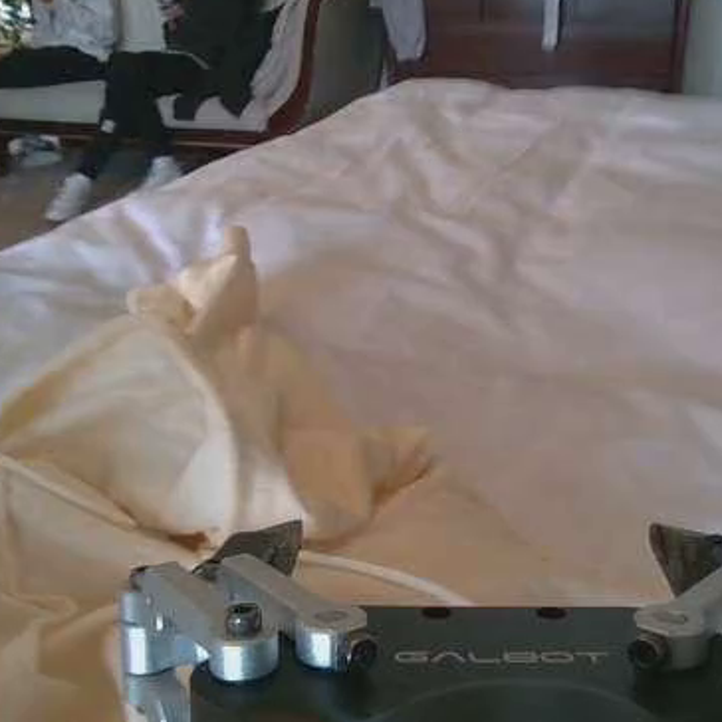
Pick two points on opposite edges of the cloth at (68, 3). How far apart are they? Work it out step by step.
Actual size: about 39.6 cm
Edges: (33, 4), (117, 2)
Size in the image = sqrt((117 - 33)^2 + (4 - 2)^2) = 84 px
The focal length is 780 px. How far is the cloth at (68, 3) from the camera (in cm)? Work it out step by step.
Distance = focal length * actual size / size in the image = 780 * 39.6 / 84 = 367.7 cm
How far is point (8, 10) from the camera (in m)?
5.139
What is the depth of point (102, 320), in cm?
58.9
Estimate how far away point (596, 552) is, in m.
0.364
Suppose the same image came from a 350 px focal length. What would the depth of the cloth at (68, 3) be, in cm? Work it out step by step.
Distance = focal length * actual size / size in the image = 350 * 39.6 / 84 = 165.0 cm
